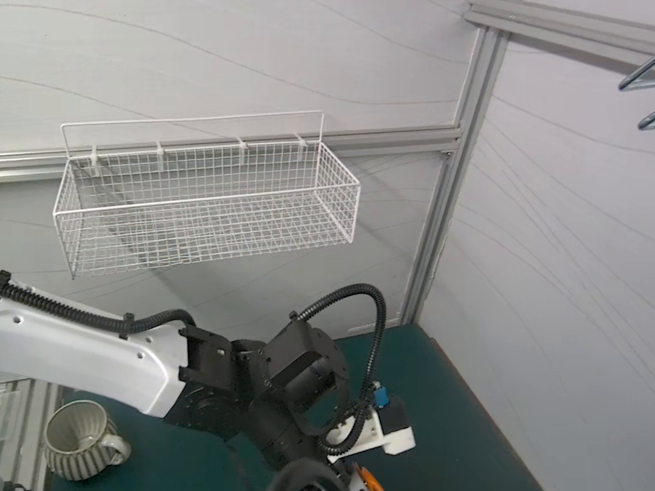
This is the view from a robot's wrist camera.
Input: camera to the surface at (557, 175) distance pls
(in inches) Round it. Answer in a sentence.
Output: The distance from the camera to the surface at (557, 175) is 26 in.
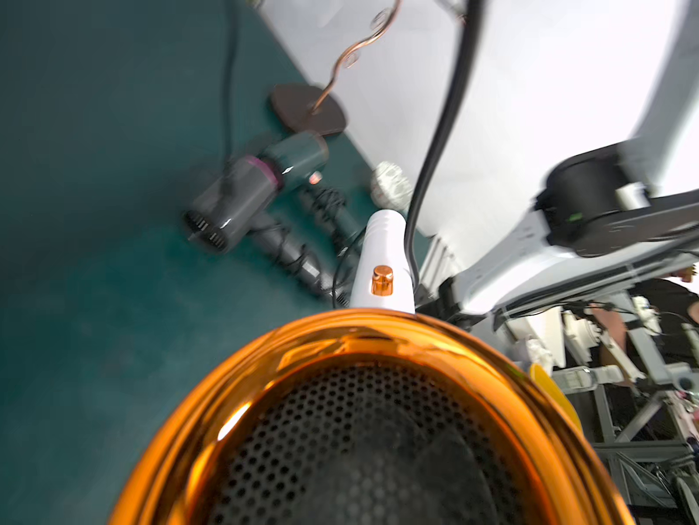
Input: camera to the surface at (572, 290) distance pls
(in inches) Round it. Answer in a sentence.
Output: The distance from the camera to the surface at (572, 290) is 28 in.
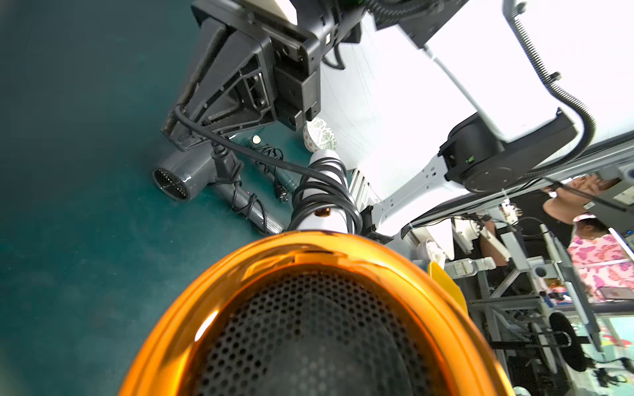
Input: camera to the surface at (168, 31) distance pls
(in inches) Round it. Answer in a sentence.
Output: The distance from the camera to the surface at (168, 31) is 19 in.
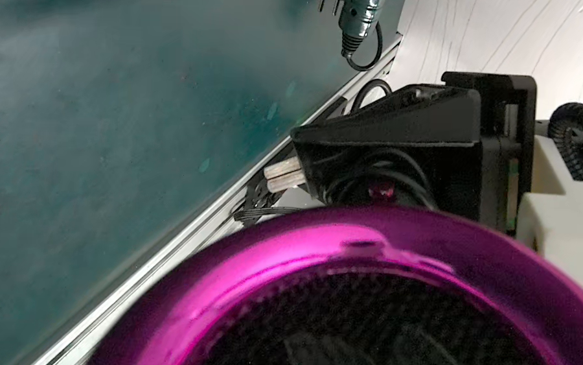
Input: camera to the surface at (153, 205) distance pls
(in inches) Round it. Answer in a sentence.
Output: The distance from the camera to the surface at (153, 205) is 12 in.
